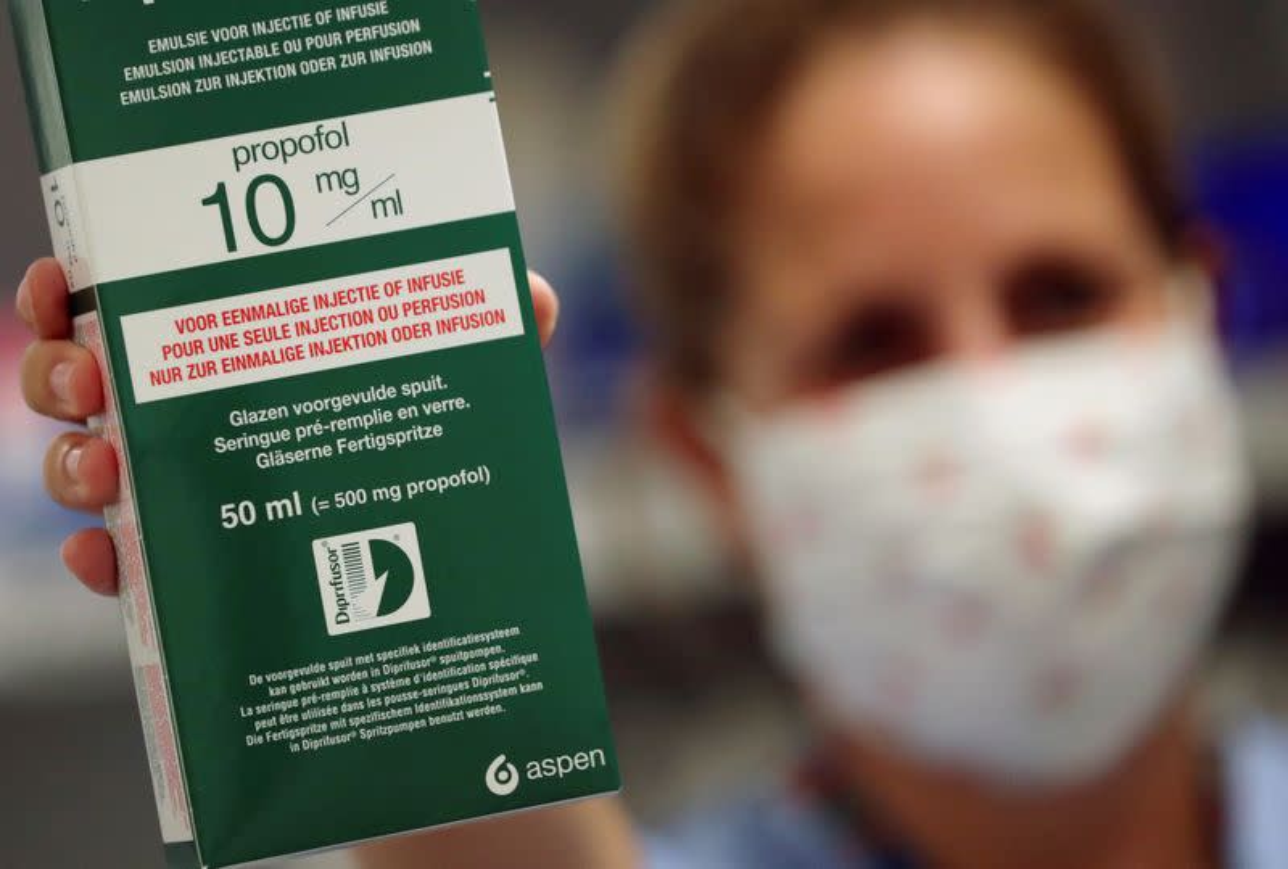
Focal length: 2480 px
The face mask at (x=1005, y=547) — how wide is it in reality? A rough figure will do. Answer: I'd say 140 millimeters.
